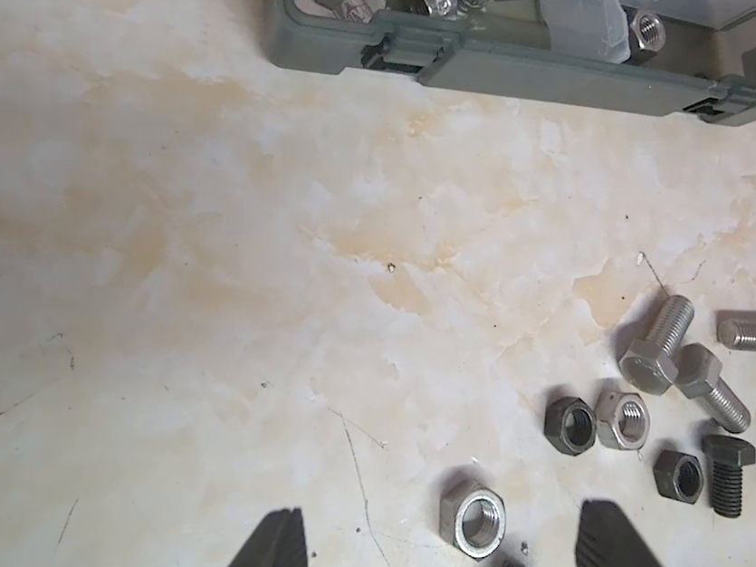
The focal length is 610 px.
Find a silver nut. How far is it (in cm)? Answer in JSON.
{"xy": [472, 511], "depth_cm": 24.6}
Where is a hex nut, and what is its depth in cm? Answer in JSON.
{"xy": [569, 424], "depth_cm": 27.8}
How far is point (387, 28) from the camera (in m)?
0.224
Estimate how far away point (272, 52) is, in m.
0.237
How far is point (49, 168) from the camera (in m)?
0.206
